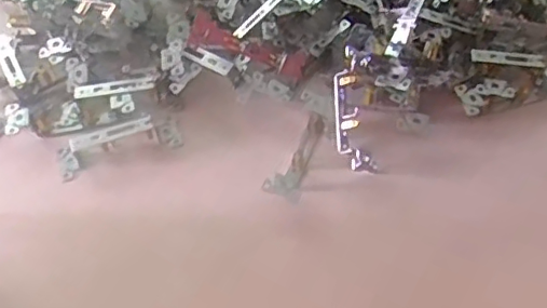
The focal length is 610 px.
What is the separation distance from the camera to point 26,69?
60.7 cm

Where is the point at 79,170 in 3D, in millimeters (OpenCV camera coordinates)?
(-164, 14, 531)

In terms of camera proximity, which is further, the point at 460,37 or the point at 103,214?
the point at 460,37

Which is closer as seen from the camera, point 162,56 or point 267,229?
point 267,229

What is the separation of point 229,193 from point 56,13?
228 millimetres

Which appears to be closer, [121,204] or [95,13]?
[121,204]

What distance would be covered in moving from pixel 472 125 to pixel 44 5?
1.344 ft

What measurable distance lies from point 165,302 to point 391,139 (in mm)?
231

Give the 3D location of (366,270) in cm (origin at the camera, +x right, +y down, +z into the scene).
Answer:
(7.5, 9.5, 49.4)

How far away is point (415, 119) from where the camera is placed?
535mm

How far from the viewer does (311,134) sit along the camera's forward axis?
54.7cm

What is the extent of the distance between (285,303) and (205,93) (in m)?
0.20

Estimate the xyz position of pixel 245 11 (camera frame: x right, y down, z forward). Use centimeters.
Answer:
(-2.8, -14.7, 64.1)

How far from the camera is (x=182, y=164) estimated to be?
1.770ft

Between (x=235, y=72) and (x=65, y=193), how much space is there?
0.18 metres

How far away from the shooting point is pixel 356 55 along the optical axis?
1.732 ft

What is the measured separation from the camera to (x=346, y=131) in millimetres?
534

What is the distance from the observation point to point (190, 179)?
0.53 meters

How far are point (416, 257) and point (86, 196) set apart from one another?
0.28 m

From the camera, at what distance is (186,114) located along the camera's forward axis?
1.829ft

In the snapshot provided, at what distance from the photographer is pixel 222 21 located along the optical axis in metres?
0.60
